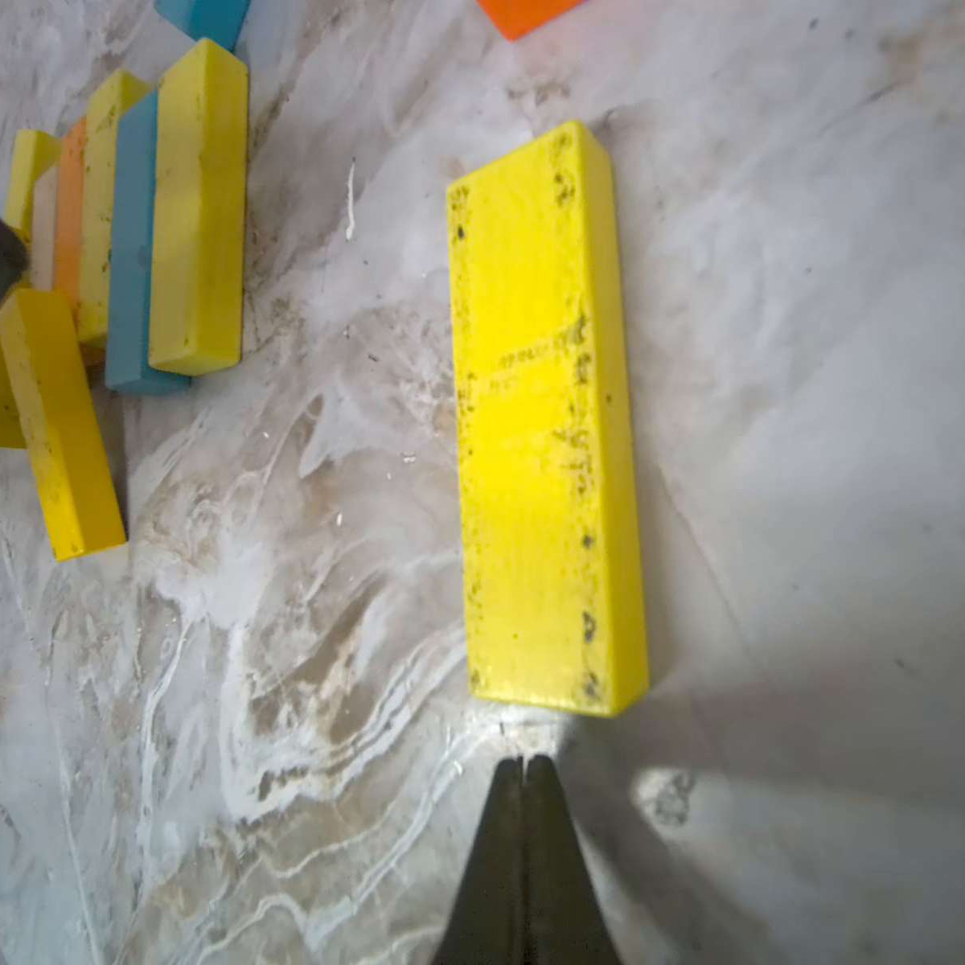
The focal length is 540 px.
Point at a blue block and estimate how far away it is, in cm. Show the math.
Position in the image: (127, 370)
Opposite edges: (118, 130), (149, 393)
Apparent size = √((149 - 118)² + (393 - 130)²) = 265 px
True size ≈ 9.0 cm
Depth = focal length × true size / apparent size = 540 × 9.0 / 265 = 18.3 cm
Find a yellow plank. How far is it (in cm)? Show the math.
Position in the image: (47, 370)
Opposite edges: (22, 428), (94, 410)
Apparent size = √((94 - 22)² + (428 - 410)²) = 74 px
True size ≈ 2.7 cm
Depth = focal length × true size / apparent size = 540 × 2.7 / 74 = 19.7 cm
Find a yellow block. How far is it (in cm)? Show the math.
Position in the image: (545, 450)
Opposite edges: (521, 148), (561, 708)
Apparent size = √((561 - 521)² + (708 - 148)²) = 561 px
True size ≈ 8.7 cm
Depth = focal length × true size / apparent size = 540 × 8.7 / 561 = 8.4 cm
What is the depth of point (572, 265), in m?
0.087
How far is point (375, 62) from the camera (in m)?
0.138
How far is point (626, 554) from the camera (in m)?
0.087
